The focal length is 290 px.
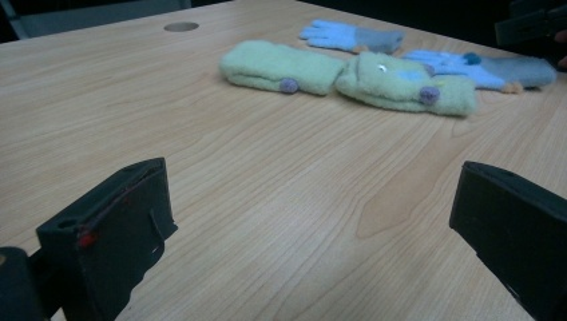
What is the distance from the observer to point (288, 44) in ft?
1.21

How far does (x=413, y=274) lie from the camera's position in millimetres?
133

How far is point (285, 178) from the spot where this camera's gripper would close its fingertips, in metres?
0.07

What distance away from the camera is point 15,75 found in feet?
0.95

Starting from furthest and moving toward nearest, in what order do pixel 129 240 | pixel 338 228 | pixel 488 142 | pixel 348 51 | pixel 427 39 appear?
pixel 427 39, pixel 348 51, pixel 488 142, pixel 338 228, pixel 129 240

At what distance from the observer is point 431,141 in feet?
0.70

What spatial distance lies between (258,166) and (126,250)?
0.406ft

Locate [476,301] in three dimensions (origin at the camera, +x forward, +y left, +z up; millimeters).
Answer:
(124, -84, -61)

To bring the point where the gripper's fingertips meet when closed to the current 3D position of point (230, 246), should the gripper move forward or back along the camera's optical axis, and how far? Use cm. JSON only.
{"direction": "forward", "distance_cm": 3.1}

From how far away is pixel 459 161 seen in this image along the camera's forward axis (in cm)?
19.7

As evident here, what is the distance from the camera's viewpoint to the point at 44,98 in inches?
10.07

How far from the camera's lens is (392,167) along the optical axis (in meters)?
0.19

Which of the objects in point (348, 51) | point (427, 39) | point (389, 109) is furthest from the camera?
point (427, 39)

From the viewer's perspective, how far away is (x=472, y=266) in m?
0.14

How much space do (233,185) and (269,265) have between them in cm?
5.8

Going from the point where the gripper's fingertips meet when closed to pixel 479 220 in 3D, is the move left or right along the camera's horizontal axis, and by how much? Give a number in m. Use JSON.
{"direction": "right", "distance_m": 0.044}

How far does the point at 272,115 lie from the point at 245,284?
0.470 feet

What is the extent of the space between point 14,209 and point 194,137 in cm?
10.9

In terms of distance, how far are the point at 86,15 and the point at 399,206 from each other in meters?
1.68

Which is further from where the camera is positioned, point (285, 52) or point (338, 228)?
point (285, 52)

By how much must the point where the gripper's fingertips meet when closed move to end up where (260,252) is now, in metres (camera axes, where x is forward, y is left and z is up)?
(0.028, 0.021, -0.038)

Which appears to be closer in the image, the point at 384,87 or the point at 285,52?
the point at 384,87

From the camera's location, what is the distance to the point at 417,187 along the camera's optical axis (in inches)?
6.96

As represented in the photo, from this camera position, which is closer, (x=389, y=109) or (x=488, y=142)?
(x=488, y=142)

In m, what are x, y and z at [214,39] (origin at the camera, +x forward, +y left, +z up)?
(0.382, 0.089, 0.160)

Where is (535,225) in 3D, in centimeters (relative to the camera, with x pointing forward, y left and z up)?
(6.4, -5.7, -1.5)

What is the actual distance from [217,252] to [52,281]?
8.8cm
